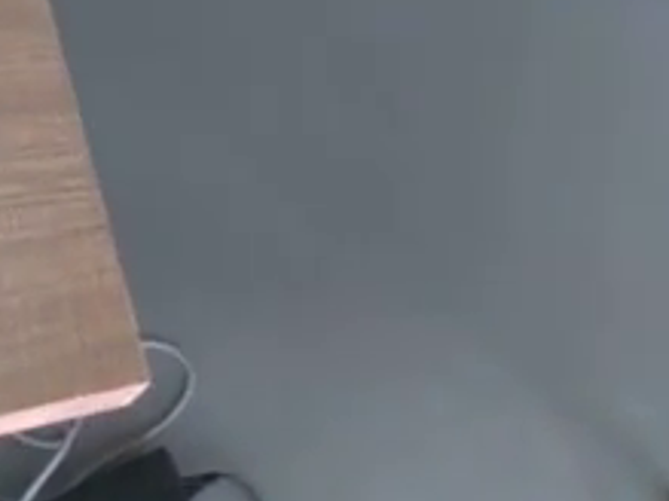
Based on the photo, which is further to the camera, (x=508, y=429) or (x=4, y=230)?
(x=508, y=429)

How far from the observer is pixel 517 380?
132.7cm

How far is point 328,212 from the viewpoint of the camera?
4.253 ft

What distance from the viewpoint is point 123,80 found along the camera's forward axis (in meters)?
1.235

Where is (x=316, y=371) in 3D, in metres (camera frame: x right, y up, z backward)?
(-0.026, -0.142, -1.198)

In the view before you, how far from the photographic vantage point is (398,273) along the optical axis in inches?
51.55

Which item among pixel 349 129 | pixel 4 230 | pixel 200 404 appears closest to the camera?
pixel 4 230

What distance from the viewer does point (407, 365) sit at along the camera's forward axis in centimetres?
126.0

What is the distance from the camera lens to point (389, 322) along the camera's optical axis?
4.175 ft

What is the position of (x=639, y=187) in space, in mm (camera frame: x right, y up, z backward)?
(458, 98, -1572)

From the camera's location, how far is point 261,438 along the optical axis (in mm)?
1134

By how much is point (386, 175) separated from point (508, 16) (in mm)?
411

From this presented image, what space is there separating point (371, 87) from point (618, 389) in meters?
0.530

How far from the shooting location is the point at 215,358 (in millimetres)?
1147

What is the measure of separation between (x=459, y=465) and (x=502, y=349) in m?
0.176

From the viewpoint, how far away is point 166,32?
1295mm

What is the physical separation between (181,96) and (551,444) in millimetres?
646

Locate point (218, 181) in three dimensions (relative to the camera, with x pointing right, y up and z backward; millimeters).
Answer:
(-149, 87, -1239)

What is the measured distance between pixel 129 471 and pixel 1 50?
72.6 centimetres

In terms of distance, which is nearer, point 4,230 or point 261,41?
point 4,230

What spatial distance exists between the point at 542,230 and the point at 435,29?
1.126ft

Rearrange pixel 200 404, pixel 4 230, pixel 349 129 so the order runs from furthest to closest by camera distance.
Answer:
pixel 349 129, pixel 200 404, pixel 4 230
